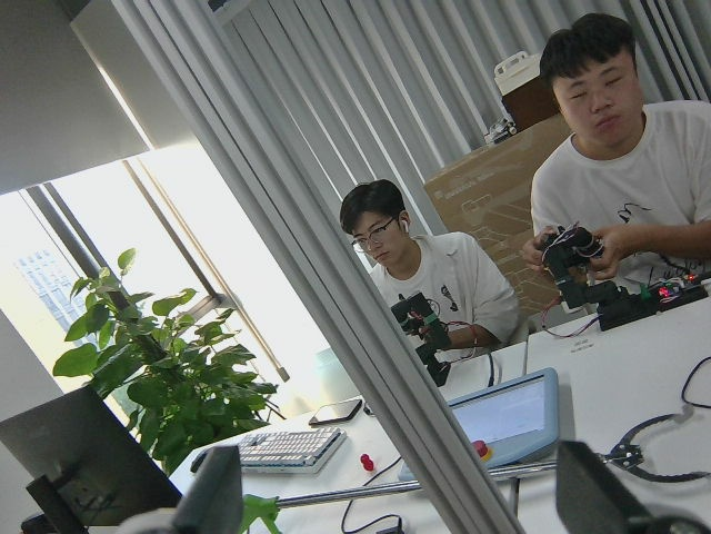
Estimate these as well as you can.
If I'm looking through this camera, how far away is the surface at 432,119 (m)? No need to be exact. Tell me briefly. 3.2 meters from the camera.
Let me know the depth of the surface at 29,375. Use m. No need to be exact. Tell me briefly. The depth is 2.4 meters.
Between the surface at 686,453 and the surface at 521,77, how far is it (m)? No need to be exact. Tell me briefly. The distance is about 2.3 meters.
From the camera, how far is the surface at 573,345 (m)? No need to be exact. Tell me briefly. The depth is 1.0 meters.
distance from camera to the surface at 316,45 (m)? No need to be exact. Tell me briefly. Somewhere near 3.3 meters.
